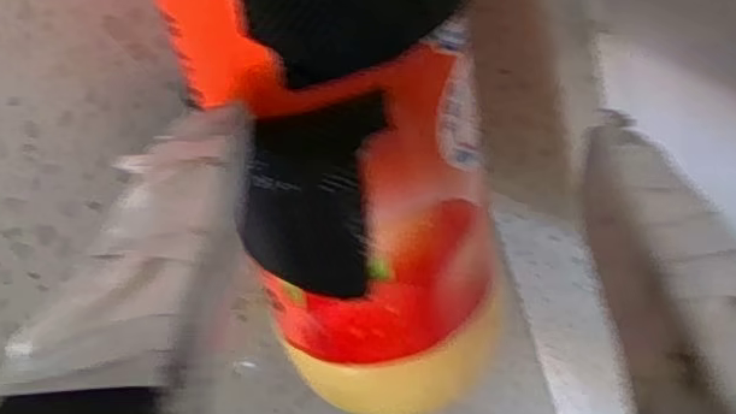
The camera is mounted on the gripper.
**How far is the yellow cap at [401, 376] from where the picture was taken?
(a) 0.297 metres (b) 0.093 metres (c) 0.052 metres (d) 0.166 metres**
(d) 0.166 metres

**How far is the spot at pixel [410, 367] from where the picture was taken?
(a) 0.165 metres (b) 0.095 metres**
(a) 0.165 metres

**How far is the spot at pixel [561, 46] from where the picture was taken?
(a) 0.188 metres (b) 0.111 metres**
(a) 0.188 metres

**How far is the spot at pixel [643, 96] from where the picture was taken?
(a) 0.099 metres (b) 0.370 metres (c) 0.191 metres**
(c) 0.191 metres

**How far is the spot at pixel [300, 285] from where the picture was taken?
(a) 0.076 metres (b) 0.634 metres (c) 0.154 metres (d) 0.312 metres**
(c) 0.154 metres

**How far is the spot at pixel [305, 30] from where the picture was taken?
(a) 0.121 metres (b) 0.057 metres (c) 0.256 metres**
(a) 0.121 metres

